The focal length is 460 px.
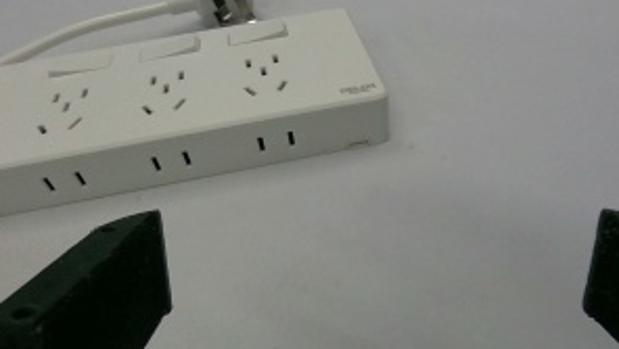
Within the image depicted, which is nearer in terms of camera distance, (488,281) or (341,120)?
(488,281)

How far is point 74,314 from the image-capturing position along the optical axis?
2.57 inches

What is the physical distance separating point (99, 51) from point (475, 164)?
0.629 ft

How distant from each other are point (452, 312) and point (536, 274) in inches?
1.25

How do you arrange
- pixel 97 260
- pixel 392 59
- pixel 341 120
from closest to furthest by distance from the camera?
pixel 97 260, pixel 341 120, pixel 392 59

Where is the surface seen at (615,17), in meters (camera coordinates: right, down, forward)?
(0.176, -0.090, 0.254)

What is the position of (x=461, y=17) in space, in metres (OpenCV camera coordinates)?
(0.091, -0.094, 0.273)

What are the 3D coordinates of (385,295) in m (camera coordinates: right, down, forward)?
(0.025, 0.039, 0.145)

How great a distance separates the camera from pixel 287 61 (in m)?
0.211

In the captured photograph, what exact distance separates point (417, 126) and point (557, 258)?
84 millimetres

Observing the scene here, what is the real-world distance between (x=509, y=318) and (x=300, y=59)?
14.0 centimetres

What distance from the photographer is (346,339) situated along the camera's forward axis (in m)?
0.136

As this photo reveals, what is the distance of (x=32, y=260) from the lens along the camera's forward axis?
17.5cm

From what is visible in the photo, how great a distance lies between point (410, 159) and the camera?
7.45 inches

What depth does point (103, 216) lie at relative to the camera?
0.189 metres

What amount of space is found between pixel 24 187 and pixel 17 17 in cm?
22.3

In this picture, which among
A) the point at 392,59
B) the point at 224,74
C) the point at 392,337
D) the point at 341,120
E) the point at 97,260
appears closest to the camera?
the point at 97,260

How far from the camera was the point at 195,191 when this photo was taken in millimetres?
192

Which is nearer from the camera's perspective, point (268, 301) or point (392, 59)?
point (268, 301)

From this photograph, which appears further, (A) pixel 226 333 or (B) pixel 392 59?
(B) pixel 392 59

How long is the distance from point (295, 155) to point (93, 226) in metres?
0.086

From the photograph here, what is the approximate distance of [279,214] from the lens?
6.95 inches

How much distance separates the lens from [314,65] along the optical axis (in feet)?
0.675
